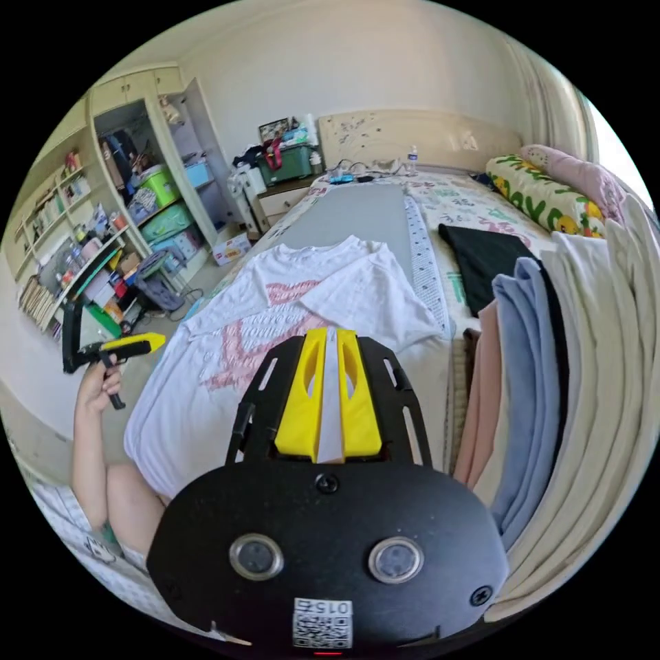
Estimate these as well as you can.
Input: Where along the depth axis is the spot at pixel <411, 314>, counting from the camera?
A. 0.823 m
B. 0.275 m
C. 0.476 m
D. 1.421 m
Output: C
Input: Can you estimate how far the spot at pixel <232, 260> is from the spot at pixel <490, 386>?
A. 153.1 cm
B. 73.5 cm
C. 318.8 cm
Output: C
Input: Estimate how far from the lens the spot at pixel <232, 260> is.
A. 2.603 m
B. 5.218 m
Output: A
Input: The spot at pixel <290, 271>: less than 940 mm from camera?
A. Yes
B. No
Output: A
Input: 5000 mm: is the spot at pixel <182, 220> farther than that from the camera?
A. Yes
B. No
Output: B
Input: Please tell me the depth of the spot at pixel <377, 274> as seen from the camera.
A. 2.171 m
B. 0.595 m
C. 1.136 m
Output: B
